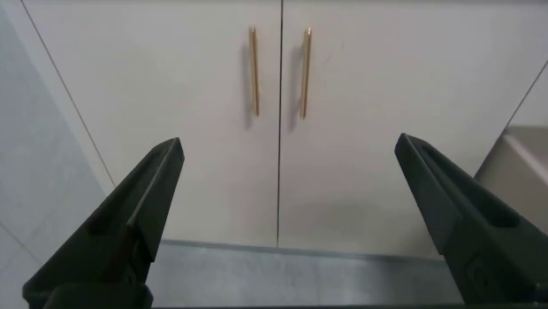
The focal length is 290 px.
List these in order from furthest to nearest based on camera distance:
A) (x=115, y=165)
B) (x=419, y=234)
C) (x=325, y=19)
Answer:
(x=419, y=234) > (x=115, y=165) > (x=325, y=19)

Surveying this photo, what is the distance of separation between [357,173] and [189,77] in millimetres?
378

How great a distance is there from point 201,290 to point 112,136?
50.2 centimetres

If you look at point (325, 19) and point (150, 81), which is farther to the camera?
point (150, 81)

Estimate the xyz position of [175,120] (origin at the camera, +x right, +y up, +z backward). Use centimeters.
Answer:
(-18.6, 6.3, -54.1)

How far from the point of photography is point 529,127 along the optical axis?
50.0cm

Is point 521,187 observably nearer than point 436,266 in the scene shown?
Yes

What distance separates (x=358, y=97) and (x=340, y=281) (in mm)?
579

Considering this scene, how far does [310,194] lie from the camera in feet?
2.123

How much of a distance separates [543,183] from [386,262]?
1.697 ft

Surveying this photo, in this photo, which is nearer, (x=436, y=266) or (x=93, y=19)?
(x=93, y=19)

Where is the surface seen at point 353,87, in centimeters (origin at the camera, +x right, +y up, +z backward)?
(13.3, 11.1, -47.5)

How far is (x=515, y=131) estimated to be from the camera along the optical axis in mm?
509

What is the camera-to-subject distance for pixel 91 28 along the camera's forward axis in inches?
17.42

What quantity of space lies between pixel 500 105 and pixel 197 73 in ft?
1.680

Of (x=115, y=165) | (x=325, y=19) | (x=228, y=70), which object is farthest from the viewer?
(x=115, y=165)

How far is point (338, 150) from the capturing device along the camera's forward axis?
0.563m

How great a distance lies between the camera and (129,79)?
1.616 ft

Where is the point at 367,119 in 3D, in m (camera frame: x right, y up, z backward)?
(0.167, 0.063, -0.513)

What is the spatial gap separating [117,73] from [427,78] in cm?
51.7

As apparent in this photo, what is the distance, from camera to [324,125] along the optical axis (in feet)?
1.730

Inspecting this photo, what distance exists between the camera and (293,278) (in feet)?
2.741

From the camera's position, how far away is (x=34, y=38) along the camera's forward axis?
46.1 centimetres
